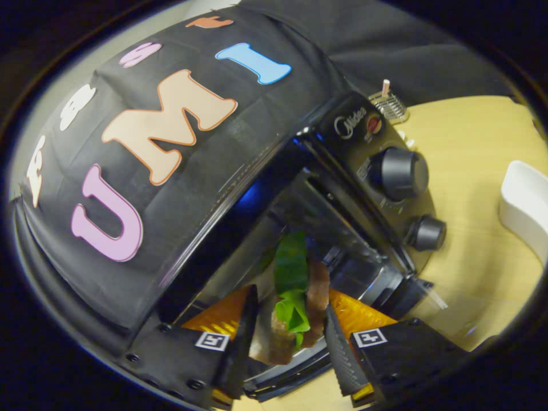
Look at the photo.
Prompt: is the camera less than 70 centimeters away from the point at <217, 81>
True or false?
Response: True.

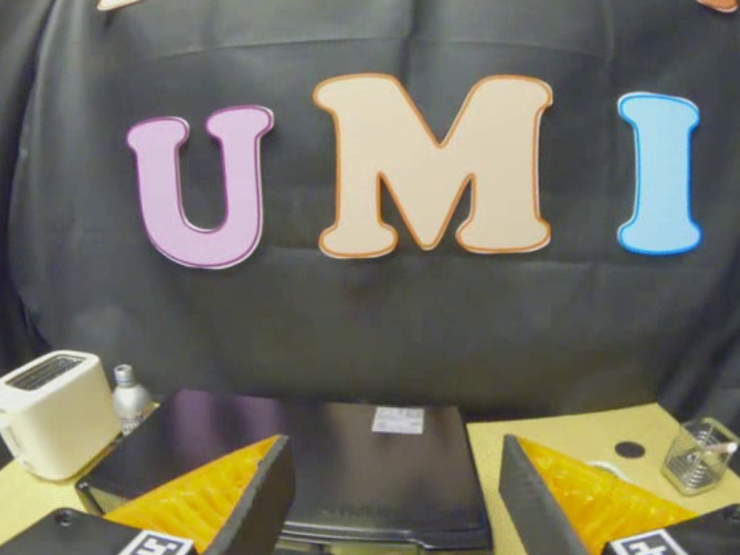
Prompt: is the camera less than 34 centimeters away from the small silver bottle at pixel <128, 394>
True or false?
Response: False.

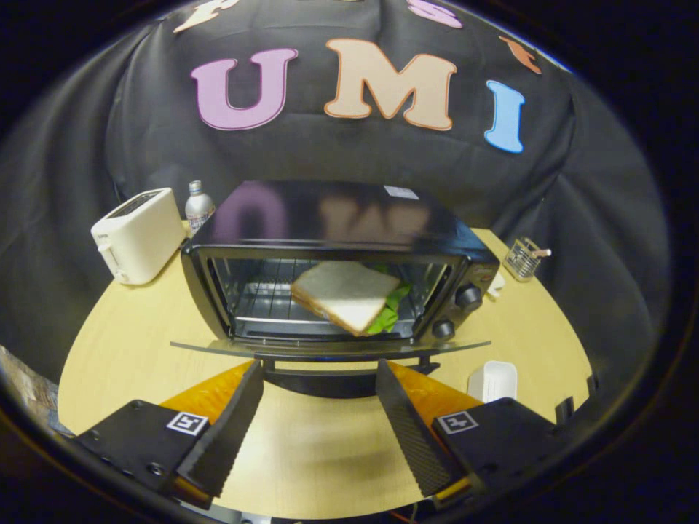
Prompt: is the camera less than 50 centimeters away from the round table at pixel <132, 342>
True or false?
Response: True.

